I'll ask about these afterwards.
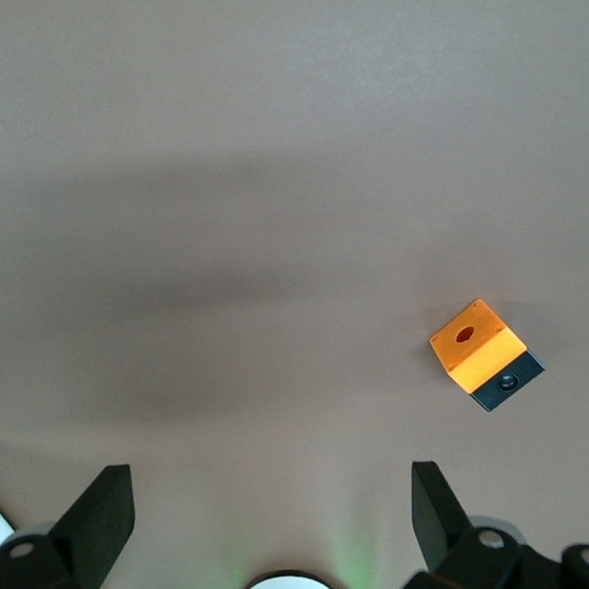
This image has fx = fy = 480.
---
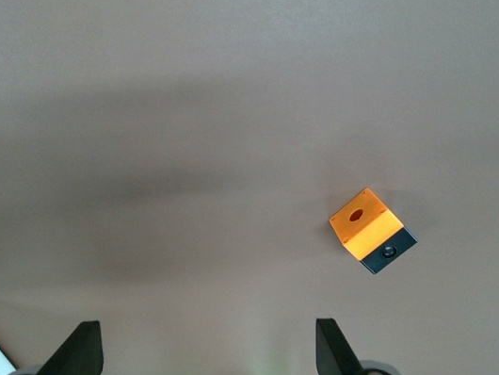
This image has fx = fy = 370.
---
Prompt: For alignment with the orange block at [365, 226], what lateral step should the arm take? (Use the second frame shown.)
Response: 17.7 cm to the right

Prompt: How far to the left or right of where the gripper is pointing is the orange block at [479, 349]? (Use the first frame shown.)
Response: 17.8 cm to the right

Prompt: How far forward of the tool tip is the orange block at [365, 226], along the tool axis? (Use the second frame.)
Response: around 28.3 cm

